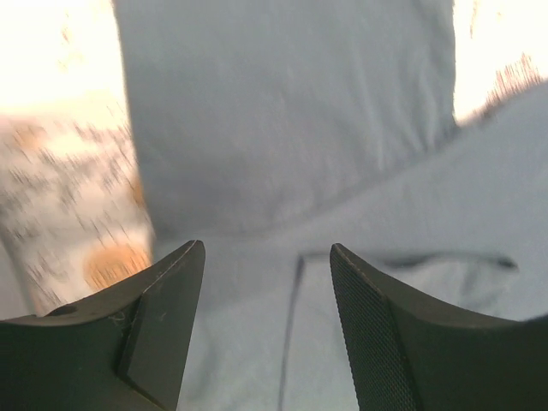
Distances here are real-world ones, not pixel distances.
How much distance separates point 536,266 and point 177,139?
0.320 metres

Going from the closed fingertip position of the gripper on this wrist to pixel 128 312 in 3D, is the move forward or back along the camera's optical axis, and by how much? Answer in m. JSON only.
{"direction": "back", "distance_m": 0.074}

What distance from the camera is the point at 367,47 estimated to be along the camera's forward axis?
208mm

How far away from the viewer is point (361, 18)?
0.666 ft

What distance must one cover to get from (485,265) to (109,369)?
0.995 feet

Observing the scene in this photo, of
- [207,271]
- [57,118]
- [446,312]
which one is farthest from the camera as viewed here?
[207,271]

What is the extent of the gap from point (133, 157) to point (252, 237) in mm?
89

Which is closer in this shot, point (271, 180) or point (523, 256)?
point (271, 180)

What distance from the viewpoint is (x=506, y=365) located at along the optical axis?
4.2 cm

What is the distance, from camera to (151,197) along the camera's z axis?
7.94 inches

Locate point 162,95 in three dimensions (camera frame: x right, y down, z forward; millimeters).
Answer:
(-59, -64, 189)

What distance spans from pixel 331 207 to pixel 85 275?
0.164 m

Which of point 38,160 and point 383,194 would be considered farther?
point 383,194

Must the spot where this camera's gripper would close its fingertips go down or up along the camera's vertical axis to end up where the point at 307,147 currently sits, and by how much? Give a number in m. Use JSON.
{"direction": "up", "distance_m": 0.057}

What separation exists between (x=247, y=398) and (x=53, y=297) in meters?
0.157

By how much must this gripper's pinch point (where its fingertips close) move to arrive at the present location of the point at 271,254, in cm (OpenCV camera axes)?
(0.4, 1.3, 8.1)

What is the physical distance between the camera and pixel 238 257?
22.5 cm

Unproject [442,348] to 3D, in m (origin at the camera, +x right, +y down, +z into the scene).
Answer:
(0.027, 0.022, 0.051)

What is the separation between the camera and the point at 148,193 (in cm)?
20.1

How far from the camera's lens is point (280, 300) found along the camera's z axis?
24.1 cm

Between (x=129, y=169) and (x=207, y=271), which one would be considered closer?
(x=129, y=169)

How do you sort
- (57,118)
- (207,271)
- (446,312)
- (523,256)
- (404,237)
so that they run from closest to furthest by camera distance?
(446,312), (57,118), (207,271), (404,237), (523,256)

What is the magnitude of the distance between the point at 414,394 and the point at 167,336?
6.8 centimetres

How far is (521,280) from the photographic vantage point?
0.293m

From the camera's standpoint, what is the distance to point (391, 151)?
0.757 feet

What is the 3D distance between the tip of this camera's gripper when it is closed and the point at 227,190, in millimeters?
72

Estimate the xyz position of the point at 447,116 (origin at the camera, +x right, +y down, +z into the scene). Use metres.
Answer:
(0.126, -0.065, 0.234)
